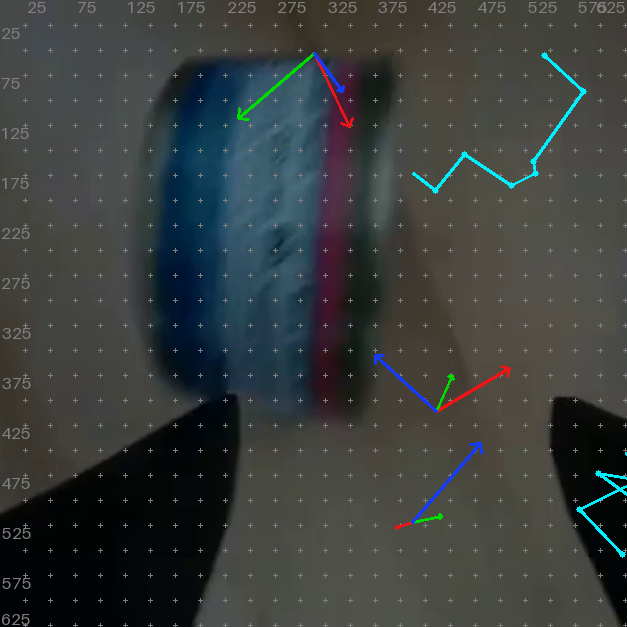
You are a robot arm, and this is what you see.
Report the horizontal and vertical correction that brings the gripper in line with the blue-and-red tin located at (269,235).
left by 0.023 m, then up by 0.035 m
